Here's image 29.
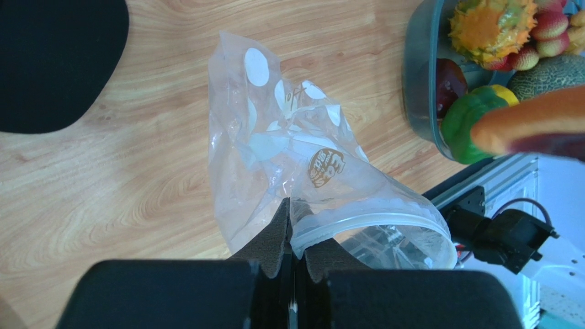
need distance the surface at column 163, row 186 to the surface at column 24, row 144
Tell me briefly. Estimated: 12.0 cm.
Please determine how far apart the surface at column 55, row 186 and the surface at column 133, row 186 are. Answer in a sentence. My estimate is 6.4 cm.
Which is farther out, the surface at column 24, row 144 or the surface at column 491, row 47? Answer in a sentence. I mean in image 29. The more distant is the surface at column 491, row 47.
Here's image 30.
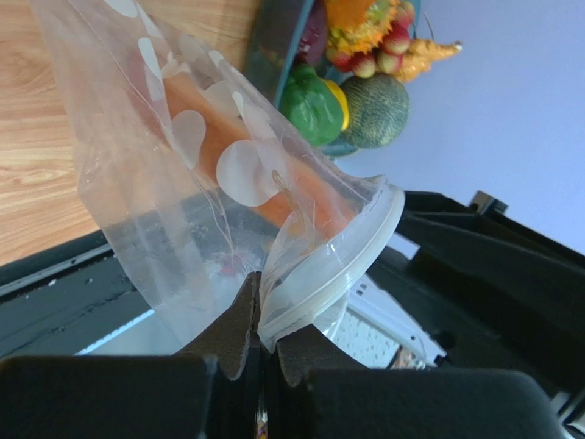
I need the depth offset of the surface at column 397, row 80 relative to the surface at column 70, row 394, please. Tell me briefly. Estimated 57.5 cm.
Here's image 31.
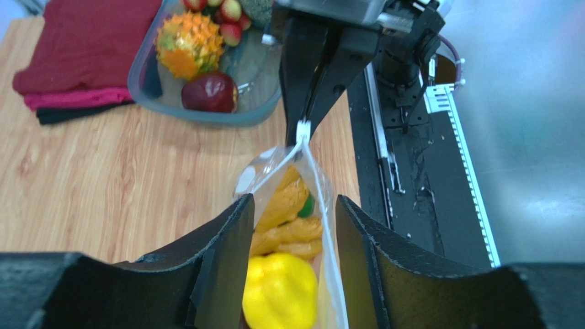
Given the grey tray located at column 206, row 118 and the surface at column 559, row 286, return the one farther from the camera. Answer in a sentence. It would be the grey tray located at column 206, row 118.
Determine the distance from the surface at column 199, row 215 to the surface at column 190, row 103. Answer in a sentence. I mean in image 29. That's roughly 12.6 cm.
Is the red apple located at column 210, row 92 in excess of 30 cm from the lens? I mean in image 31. Yes
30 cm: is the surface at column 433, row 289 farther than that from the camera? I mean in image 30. No
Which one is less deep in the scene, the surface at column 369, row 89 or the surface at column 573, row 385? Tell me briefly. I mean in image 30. Should be the surface at column 573, row 385.
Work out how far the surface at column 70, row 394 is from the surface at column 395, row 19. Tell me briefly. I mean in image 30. About 57.9 cm, straight-line.
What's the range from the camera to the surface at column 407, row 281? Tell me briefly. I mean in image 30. 17.9 cm.
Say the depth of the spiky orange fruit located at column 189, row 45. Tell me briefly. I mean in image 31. About 44.3 cm from the camera.
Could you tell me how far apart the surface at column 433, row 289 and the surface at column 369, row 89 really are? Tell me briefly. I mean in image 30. Looks like 46.1 cm.
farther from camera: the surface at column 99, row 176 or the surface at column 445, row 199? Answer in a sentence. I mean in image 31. The surface at column 99, row 176 lies farther out.
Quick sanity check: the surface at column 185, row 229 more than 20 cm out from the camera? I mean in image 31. Yes
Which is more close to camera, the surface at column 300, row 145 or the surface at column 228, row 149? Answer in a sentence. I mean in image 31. The surface at column 300, row 145 is closest.
